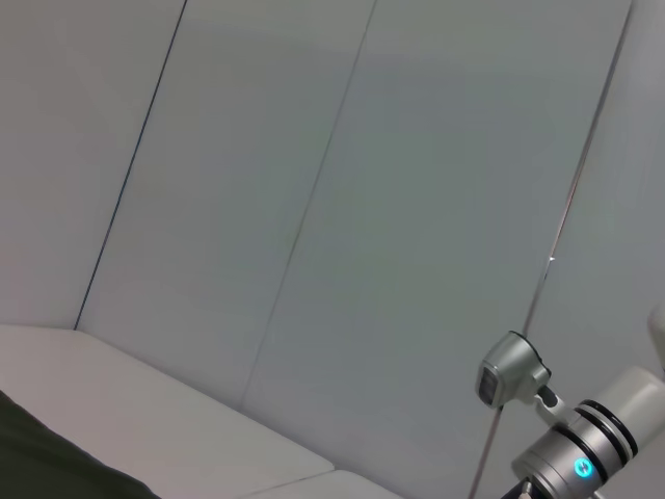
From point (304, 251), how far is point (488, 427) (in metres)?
0.35

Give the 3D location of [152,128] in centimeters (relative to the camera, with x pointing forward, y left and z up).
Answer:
(108.1, 29.4, 21.2)

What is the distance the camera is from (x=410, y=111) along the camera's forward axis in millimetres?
901

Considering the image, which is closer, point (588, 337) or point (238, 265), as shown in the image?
point (588, 337)

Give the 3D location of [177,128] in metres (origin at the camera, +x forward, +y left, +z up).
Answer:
(1.062, 0.248, 0.208)

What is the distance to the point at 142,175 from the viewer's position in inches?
42.33

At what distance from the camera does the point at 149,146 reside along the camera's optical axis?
1079 millimetres

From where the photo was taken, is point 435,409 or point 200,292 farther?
point 200,292

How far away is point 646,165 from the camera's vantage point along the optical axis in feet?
2.53

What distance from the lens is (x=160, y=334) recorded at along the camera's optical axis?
3.335ft

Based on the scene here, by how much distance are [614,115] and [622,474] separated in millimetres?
428

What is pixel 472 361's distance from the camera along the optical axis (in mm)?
815

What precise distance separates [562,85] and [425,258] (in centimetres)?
28.3

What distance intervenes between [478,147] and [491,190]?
64mm

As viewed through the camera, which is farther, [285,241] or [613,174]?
[285,241]

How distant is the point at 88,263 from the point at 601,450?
2.757ft

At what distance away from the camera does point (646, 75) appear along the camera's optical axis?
2.577 ft

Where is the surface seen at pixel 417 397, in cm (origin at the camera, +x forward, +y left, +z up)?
(83.7, -12.1, -19.1)

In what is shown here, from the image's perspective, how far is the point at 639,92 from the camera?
786mm

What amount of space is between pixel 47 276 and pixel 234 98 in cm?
40.8

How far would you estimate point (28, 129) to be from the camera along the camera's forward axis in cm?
91.0
